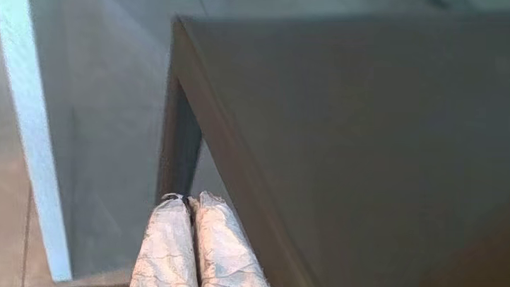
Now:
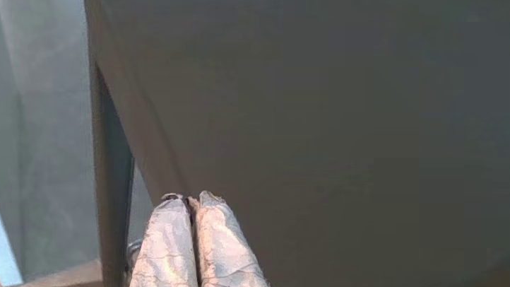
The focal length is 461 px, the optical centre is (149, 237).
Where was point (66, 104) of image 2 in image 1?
[116, 121]
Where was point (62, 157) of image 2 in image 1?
[112, 168]
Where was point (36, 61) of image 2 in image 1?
[90, 80]
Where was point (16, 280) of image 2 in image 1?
[67, 277]
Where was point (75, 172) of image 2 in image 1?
[123, 182]
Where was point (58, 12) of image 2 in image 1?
[112, 36]
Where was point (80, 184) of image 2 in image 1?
[128, 194]
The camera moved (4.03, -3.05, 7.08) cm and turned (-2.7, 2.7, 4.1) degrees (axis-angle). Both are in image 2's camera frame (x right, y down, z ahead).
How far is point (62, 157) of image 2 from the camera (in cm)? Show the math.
Match in image 1: (112, 168)
Lens distortion: small
With the camera's turn undone = (112, 168) rotated by (2.7, -2.7, -4.1) degrees = (84, 149)
Disparity in x = 84 - 62 = 22 px
Pixels from centre = 84 - 149 = -65 px
Depth = (focal length * move right - pixels from centre * move ahead) / disparity = (461 * 4.03 - (-65) * 7.08) / 22 = (1857.83 - (-460.2)) / 22 = 2318.03 / 22 = 105.4 cm
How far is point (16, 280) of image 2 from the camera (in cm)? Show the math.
Match in image 1: (67, 277)
Lens distortion: small
With the camera's turn undone = (67, 277) rotated by (2.7, -2.7, -4.1) degrees = (47, 262)
Disparity in x = 47 - 16 = 31 px
Pixels from centre = 47 - 149 = -102 px
Depth = (focal length * move right - pixels from centre * move ahead) / disparity = (461 * 4.03 - (-102) * 7.08) / 31 = (1857.83 - (-722.16)) / 31 = 2579.99 / 31 = 83.2 cm
